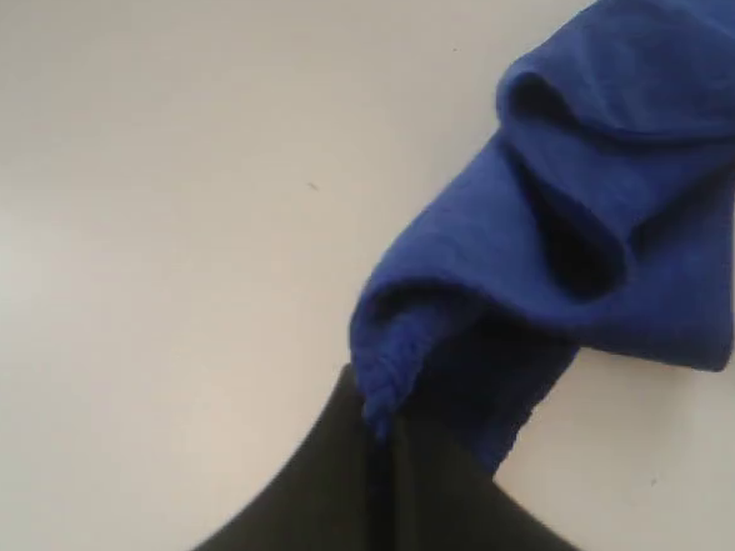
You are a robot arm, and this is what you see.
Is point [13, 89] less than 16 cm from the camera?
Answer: no
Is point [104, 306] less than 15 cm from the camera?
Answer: no
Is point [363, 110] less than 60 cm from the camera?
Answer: yes
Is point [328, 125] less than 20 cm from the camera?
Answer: no
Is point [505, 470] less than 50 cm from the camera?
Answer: yes
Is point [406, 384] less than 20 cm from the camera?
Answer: yes
